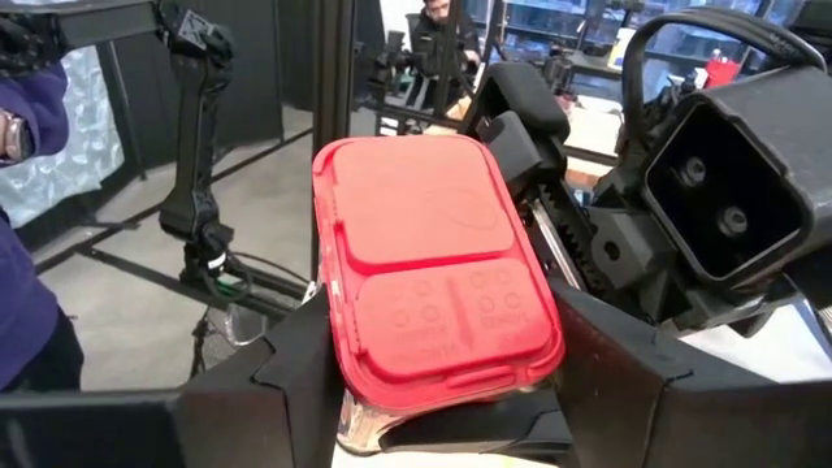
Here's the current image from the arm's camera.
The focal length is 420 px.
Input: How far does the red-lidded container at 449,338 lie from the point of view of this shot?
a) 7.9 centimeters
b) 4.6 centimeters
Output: a
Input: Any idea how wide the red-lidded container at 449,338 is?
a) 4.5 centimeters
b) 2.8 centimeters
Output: a
